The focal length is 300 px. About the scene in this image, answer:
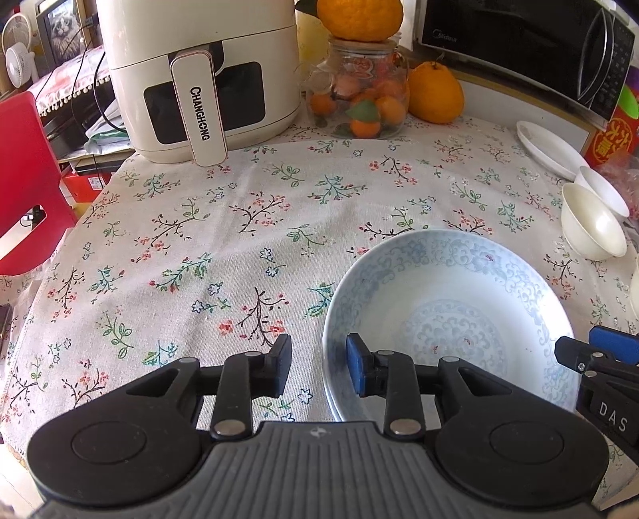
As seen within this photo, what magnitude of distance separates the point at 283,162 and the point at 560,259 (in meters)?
0.320

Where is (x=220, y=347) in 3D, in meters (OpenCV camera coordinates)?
(-0.064, 0.051, 0.186)

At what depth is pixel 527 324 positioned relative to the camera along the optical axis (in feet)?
0.564

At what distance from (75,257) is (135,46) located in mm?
221

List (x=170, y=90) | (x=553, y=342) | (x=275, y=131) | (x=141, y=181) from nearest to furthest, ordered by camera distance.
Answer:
(x=553, y=342), (x=170, y=90), (x=141, y=181), (x=275, y=131)

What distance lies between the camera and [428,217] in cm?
25.8

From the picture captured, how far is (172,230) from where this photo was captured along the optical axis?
24.9cm

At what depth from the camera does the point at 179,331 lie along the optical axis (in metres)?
0.191

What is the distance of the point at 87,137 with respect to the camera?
1.864ft

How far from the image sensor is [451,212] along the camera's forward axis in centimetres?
26.6

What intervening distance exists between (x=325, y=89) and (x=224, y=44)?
12.4 cm

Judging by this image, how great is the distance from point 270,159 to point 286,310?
7.12 inches

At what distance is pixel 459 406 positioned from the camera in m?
0.065

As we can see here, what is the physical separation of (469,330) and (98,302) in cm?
28.6

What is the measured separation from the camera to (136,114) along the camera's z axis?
9.91 inches

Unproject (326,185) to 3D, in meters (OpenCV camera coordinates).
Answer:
(0.010, -0.084, 0.281)

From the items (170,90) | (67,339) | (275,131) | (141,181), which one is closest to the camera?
(67,339)

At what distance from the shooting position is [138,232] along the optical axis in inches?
9.80

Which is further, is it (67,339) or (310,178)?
(310,178)

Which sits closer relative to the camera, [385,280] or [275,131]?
[385,280]

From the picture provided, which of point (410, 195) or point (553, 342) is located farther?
point (410, 195)

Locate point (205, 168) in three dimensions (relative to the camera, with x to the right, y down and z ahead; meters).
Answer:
(-0.122, -0.113, 0.297)

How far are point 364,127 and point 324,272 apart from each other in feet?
0.663
